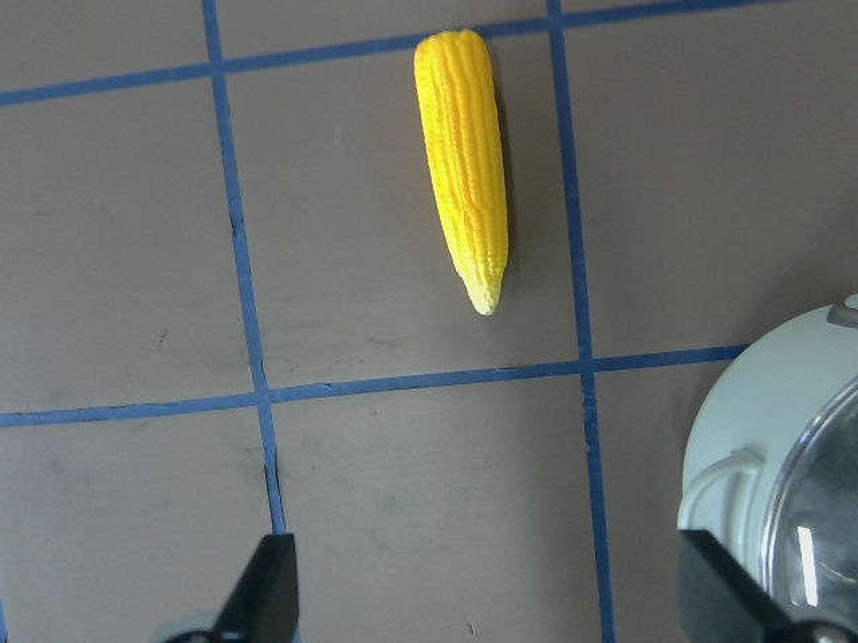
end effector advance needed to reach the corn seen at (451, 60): 25.9 centimeters
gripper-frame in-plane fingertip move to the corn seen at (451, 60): left 0.1 centimeters; up 20.0 centimeters
